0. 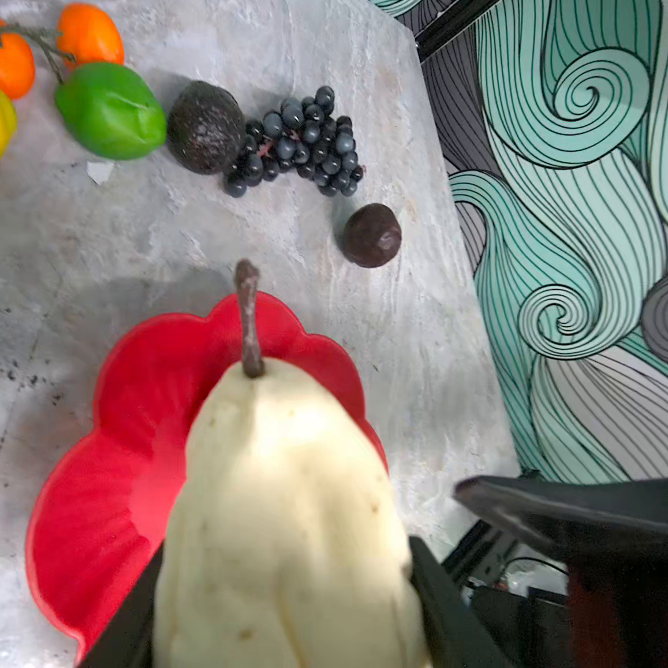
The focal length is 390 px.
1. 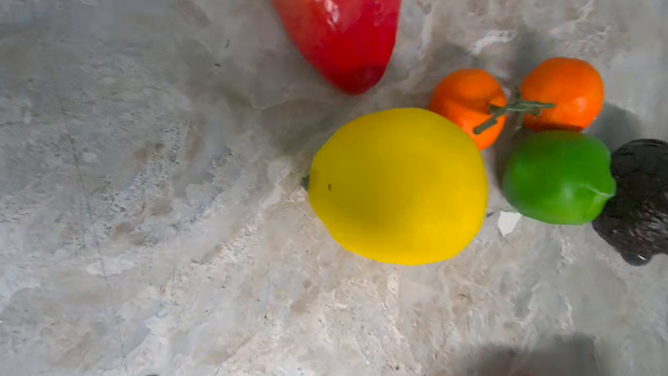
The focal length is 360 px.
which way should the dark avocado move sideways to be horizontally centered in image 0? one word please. Right
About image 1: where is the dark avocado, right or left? Right
